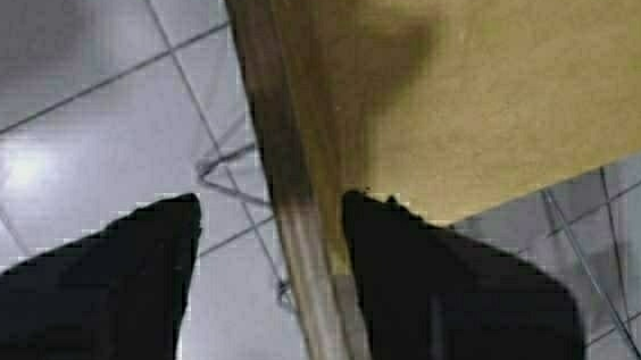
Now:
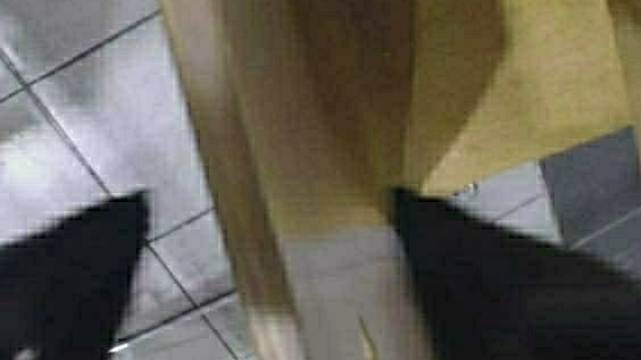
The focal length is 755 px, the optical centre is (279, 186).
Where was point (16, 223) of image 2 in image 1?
[67, 227]
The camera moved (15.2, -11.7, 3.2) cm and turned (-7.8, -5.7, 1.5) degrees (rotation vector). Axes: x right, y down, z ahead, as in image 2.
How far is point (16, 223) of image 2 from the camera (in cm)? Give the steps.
Match in image 1: (67, 227)
Lens distortion: small
With the camera's turn undone = (67, 227) rotated by (7.8, 5.7, -1.5) degrees = (146, 129)
Shift in x = 146 − 16 = 130 px
Pixels from centre = 146 − 279 = -133 px
Depth = (focal length × move right − pixels from centre × move ahead) / shift = (755 × 15.2 − (-133) × 3.2) / 130 = (11476 − (-425.6)) / 130 = 11901.6 / 130 = 91.6 cm
